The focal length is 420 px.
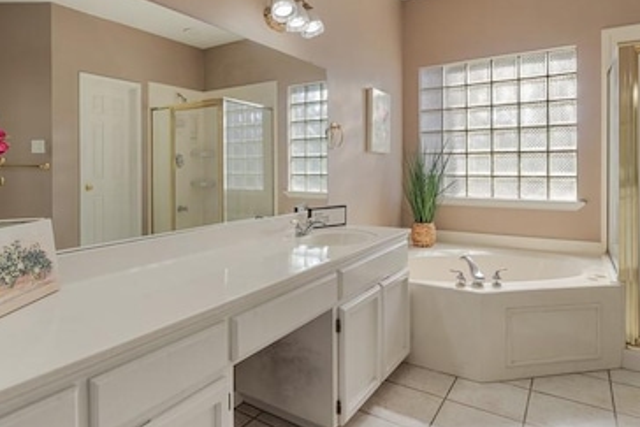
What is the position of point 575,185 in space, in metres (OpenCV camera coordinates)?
(1.74, -0.22, 3.14)

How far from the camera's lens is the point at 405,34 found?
11.4ft

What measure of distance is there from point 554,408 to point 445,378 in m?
0.48

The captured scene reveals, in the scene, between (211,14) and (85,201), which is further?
(211,14)

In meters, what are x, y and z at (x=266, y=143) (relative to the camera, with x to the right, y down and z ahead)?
(-0.29, -0.37, 2.09)

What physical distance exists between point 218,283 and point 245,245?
0.64 meters

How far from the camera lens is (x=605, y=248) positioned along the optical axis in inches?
122

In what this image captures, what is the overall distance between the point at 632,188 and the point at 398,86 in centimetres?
166

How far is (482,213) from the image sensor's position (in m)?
3.41

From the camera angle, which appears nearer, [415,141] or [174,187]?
[174,187]

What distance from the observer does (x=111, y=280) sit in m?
1.24

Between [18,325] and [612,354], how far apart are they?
2862 millimetres

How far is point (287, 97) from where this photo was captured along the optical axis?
2141 millimetres

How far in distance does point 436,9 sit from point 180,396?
3375mm

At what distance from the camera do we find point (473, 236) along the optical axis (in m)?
3.43

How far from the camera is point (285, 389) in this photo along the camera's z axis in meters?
1.86

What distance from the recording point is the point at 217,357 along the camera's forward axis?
42.7 inches

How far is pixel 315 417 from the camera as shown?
1.79 m

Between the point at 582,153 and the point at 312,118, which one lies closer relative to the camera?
the point at 312,118

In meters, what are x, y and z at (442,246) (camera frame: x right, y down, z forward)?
(0.91, 0.23, 3.41)

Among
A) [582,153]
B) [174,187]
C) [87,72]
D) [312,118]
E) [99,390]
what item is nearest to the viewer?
[99,390]

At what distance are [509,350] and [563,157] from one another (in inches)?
60.6

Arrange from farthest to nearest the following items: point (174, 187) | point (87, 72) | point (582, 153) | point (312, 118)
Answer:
1. point (582, 153)
2. point (312, 118)
3. point (174, 187)
4. point (87, 72)
